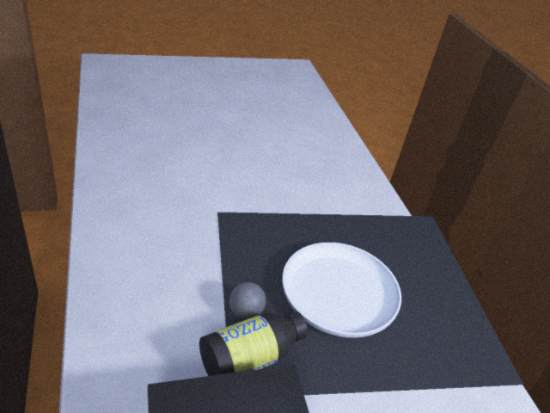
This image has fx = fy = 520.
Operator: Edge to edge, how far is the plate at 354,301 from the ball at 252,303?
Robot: about 1 inch
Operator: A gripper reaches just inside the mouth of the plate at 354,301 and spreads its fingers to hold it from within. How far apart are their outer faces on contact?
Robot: about 6 inches
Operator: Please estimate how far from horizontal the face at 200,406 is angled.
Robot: about 0 deg
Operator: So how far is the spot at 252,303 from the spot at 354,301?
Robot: about 6 inches
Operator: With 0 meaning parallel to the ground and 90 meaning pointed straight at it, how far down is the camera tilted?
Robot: about 39 deg
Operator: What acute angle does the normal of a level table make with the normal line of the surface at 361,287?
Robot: about 0 deg
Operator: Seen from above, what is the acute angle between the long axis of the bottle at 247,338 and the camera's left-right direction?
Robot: about 30 deg
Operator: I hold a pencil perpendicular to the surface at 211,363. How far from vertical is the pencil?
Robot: about 90 deg
